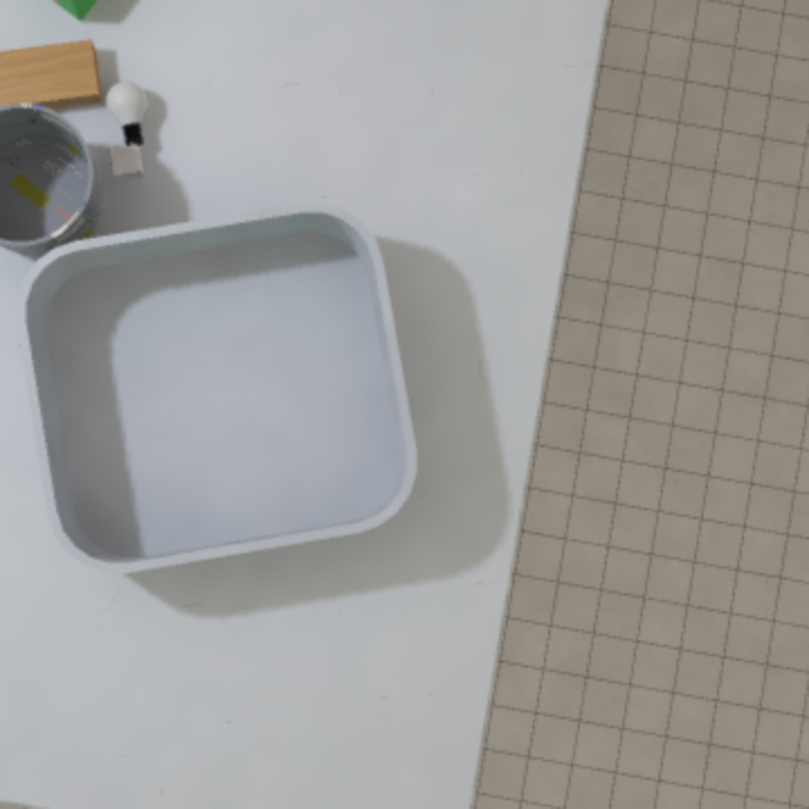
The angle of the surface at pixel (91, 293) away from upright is 90 deg.
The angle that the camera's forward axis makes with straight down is 6 deg.
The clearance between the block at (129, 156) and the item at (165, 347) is 4.5cm.
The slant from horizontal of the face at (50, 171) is 0 deg.
